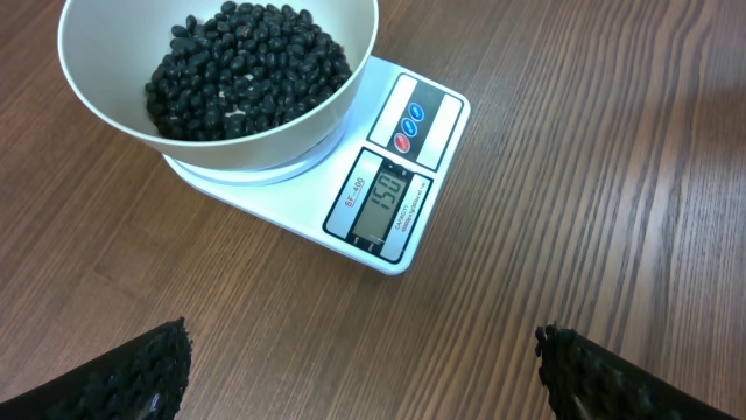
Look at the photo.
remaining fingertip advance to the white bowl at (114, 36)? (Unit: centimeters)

17.9cm more.

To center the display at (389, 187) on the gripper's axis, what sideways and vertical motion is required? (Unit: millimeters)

Shift 11mm right and 29mm down.

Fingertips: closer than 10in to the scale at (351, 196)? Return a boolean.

true

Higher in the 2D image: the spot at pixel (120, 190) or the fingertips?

The spot at pixel (120, 190) is higher in the 2D image.

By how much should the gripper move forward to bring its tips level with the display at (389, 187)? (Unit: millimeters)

Estimated 173mm.

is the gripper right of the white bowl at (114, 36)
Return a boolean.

true

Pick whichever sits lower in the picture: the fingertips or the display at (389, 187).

In the picture, the fingertips appear lower than the display at (389, 187).

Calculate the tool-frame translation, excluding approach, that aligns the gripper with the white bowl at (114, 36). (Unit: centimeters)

Go 15.7cm left and 6.7cm up.

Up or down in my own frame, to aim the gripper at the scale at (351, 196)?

Move down.

